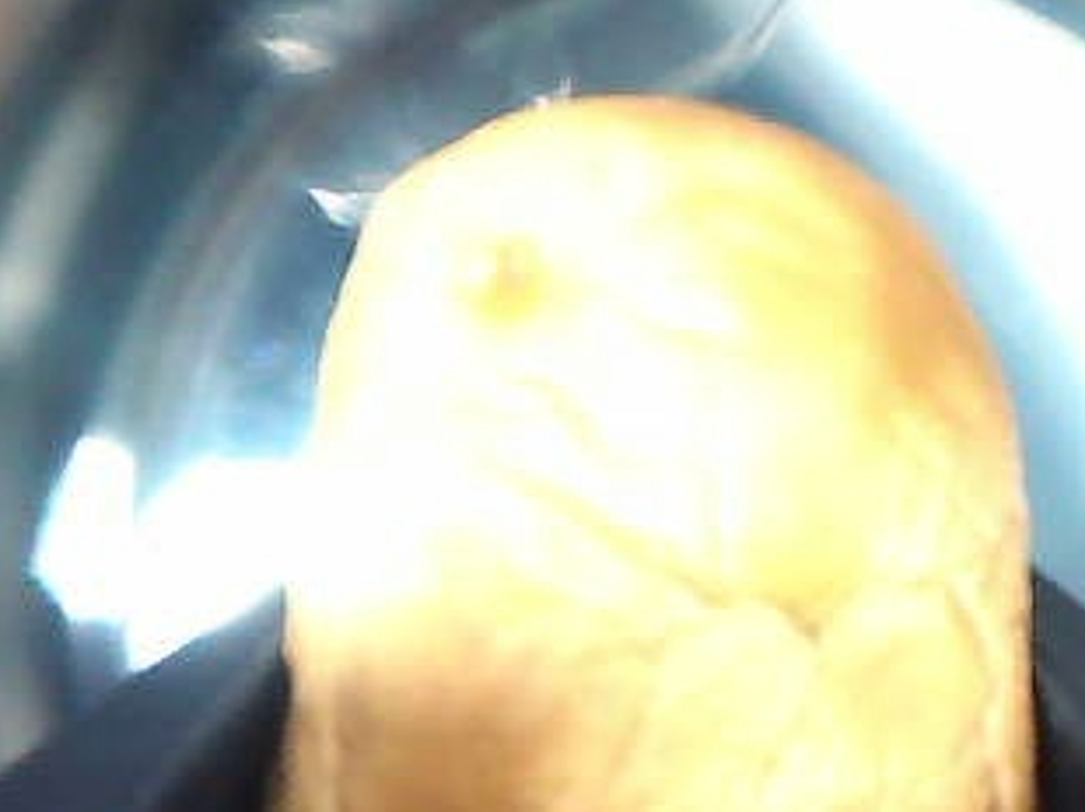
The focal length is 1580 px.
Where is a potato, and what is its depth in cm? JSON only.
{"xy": [659, 761], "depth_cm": 9.6}
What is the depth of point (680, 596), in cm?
9.9
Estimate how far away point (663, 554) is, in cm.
9.9
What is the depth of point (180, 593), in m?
0.16
